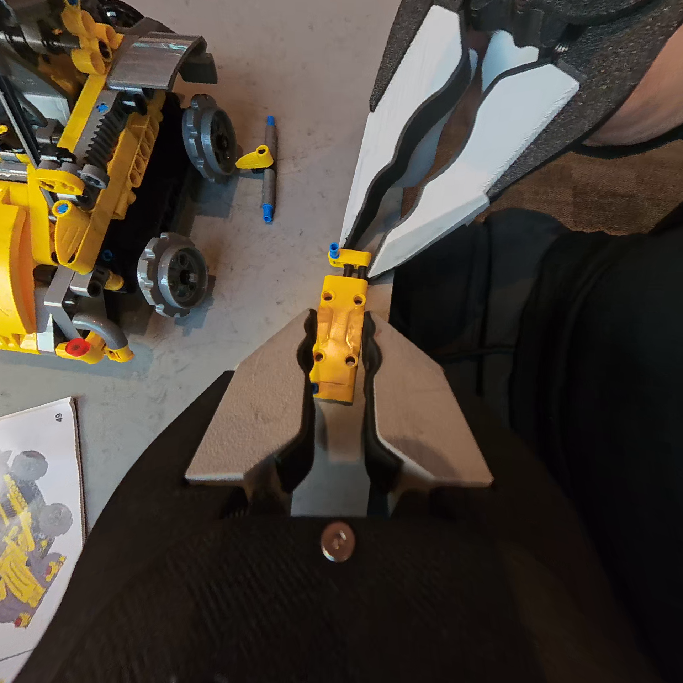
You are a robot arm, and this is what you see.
* **camera range to the point at (561, 73) (cm):** 10
* **distance between the point at (114, 343) and the point at (191, 200) (cm):** 10
* **the point at (114, 343) depth estimate (cm):** 13
* **proximity winner the point at (144, 256) vs the point at (277, 51):** point at (144, 256)
* **the point at (527, 290)/the point at (191, 200) farther from lens:** point at (527, 290)
